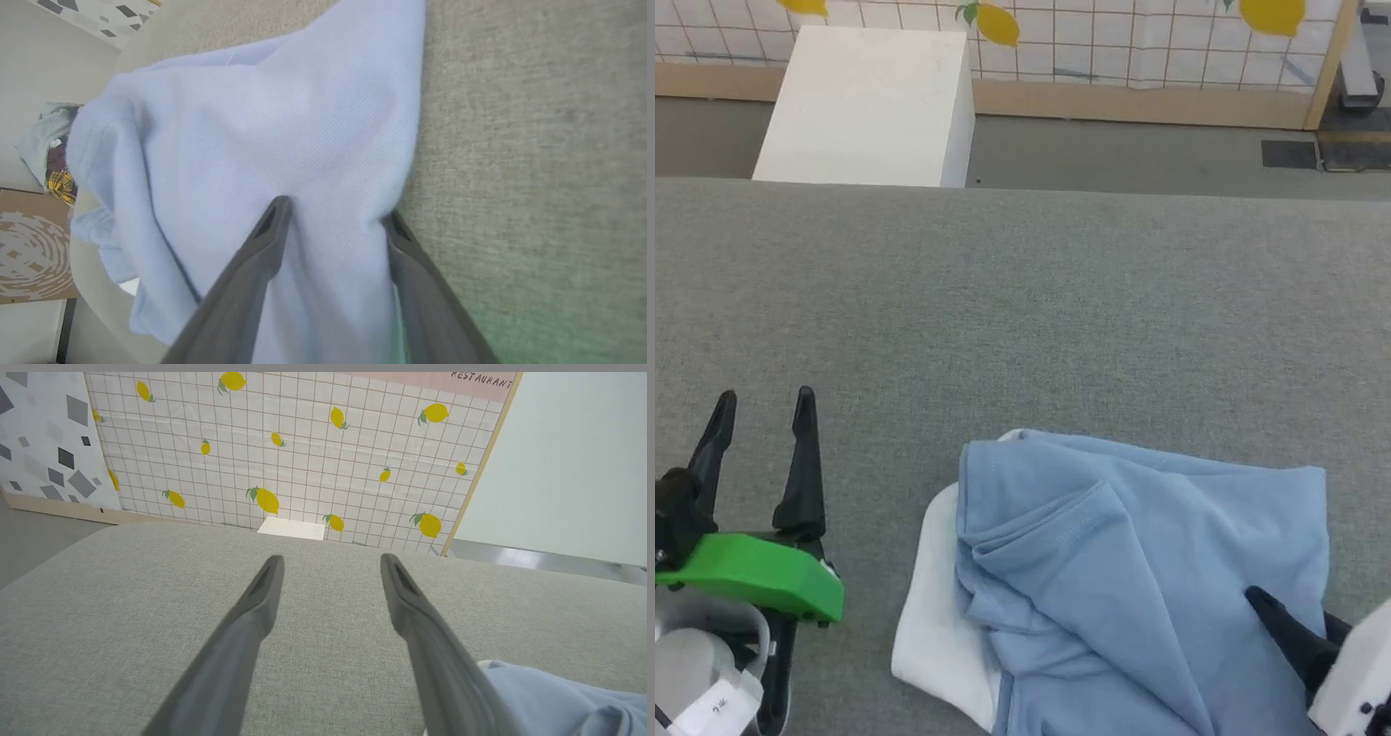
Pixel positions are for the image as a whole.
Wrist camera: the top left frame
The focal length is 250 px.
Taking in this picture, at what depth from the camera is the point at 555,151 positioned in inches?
2.70

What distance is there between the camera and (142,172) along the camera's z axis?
0.509ft

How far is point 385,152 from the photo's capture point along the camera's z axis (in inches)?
3.56

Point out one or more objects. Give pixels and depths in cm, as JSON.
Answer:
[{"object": "counter", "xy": [534, 151], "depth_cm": 7.1}, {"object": "garment", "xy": [261, 126], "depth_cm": 12.0}]

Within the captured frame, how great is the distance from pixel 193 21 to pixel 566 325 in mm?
294

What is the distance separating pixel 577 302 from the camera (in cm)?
6.3

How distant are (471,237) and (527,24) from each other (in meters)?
0.069

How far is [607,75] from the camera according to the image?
0.064m

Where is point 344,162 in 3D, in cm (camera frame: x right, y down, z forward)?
(0.8, -0.8, 9.9)

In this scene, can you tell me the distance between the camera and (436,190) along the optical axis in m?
0.086

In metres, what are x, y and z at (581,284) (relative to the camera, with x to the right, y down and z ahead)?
(0.066, 0.026, 0.062)

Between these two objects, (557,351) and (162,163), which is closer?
(557,351)

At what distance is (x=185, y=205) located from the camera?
136 mm

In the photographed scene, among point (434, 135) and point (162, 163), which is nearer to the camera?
point (434, 135)

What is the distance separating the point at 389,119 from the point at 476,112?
0.028m

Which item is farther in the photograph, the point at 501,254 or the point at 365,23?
the point at 365,23

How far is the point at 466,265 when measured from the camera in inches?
3.07

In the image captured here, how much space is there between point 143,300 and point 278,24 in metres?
0.205
